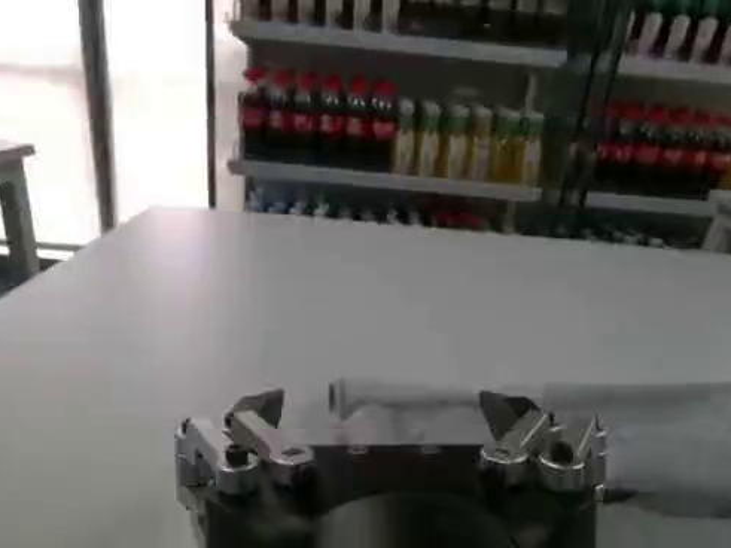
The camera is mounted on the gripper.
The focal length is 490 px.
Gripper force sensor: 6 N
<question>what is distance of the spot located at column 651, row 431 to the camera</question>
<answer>About 27.9cm.</answer>
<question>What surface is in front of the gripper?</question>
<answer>A plain white tabletop</answer>
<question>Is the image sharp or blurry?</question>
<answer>Somewhat blurry</answer>
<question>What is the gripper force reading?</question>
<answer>6 N</answer>
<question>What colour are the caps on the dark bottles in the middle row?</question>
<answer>The caps are red.</answer>
